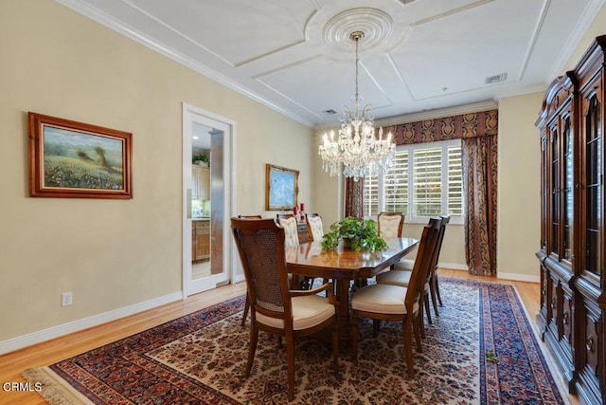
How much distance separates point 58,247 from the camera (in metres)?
2.51

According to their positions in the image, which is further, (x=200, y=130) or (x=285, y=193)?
(x=285, y=193)

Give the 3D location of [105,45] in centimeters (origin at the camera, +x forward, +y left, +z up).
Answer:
(283, 195, 155)

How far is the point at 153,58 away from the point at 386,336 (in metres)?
3.82

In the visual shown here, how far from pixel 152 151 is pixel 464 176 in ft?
16.4

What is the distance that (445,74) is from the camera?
13.1 feet

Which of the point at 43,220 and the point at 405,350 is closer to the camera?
the point at 405,350

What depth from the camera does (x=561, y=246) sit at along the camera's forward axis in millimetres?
2197

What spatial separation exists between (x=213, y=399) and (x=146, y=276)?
1956 millimetres

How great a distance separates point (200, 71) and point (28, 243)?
8.83 feet

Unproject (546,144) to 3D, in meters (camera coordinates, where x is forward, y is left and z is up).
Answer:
(2.64, -2.24, 0.53)

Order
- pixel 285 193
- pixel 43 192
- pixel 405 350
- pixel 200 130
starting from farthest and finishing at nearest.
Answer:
pixel 285 193 → pixel 200 130 → pixel 43 192 → pixel 405 350

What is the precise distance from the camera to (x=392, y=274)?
2.94m

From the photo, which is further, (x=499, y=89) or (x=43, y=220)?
(x=499, y=89)

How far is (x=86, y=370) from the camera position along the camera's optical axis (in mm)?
2002

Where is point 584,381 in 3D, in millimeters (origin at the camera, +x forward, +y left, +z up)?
(1700, -1669, -1060)

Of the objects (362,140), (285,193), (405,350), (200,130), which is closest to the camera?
(405,350)

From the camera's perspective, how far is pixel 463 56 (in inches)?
139

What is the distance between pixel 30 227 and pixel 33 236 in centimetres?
8

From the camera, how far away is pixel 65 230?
2.56 meters

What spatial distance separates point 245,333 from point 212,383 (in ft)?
2.45

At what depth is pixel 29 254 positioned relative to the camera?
2.35 metres

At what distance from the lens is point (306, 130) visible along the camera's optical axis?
6.36 meters
